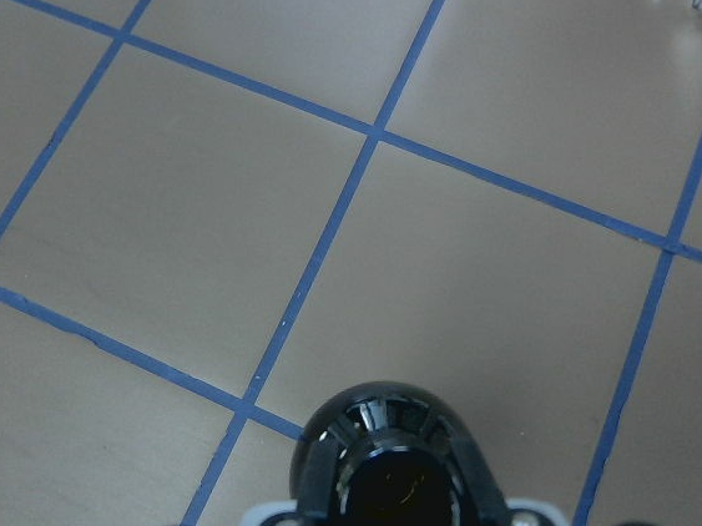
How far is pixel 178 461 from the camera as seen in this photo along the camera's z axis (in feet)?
1.330

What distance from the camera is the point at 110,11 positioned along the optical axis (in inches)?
20.19

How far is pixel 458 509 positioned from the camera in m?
0.143

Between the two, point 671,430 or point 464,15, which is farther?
point 464,15

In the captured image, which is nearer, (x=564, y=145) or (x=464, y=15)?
(x=564, y=145)

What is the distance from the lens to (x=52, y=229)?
457 mm

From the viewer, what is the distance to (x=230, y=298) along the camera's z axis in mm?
438

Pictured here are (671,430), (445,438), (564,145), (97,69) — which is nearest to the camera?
(445,438)

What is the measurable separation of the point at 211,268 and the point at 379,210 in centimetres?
13.9

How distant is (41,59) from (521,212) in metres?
0.429

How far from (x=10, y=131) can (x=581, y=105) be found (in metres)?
0.475

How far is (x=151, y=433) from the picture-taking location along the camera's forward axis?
411mm

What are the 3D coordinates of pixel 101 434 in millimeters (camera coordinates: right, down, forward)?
(-179, 123, 412)

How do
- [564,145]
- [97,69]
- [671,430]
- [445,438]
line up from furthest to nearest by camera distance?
[97,69] → [564,145] → [671,430] → [445,438]

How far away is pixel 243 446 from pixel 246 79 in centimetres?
29.8

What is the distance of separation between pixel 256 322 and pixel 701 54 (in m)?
0.430

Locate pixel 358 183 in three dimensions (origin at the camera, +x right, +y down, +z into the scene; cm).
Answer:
(0.6, -6.3, 46.1)

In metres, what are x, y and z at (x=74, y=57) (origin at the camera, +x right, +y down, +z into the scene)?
(-0.241, -0.178, 0.500)

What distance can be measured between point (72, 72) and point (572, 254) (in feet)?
1.450

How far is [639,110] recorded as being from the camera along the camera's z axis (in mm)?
472

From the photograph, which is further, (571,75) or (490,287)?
(571,75)

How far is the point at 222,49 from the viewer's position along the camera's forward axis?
1.637 feet

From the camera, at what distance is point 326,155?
469 millimetres
